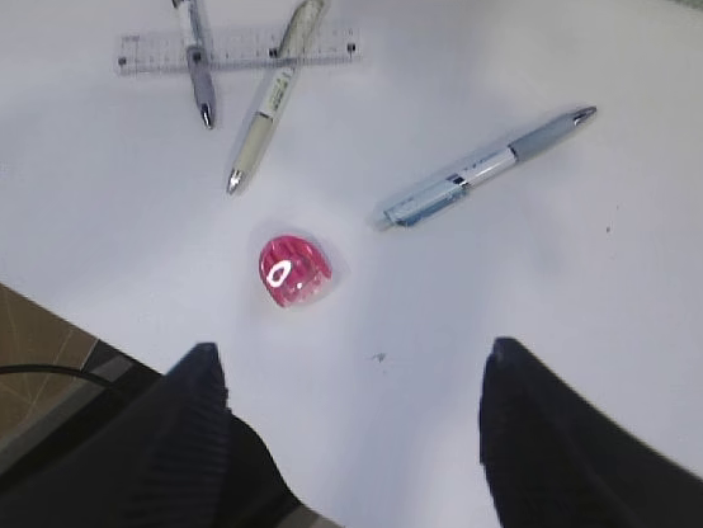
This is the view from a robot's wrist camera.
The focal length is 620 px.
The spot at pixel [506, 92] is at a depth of 0.38 m.
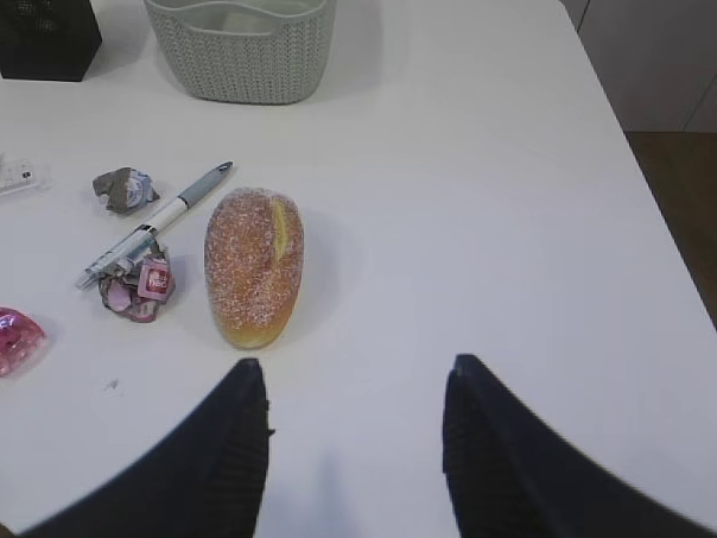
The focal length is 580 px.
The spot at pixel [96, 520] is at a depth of 0.07 m.
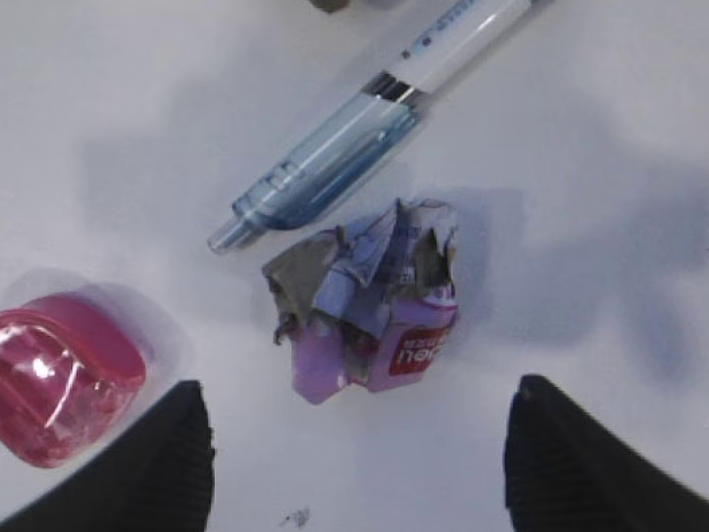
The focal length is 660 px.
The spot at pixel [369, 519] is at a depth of 0.18 m.
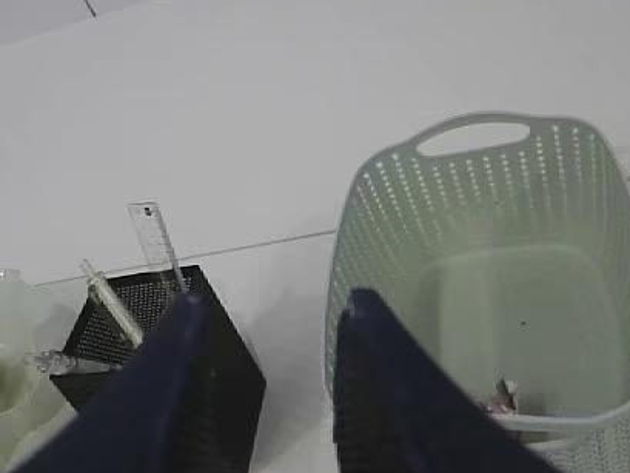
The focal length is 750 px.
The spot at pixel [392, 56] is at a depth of 0.75 m.
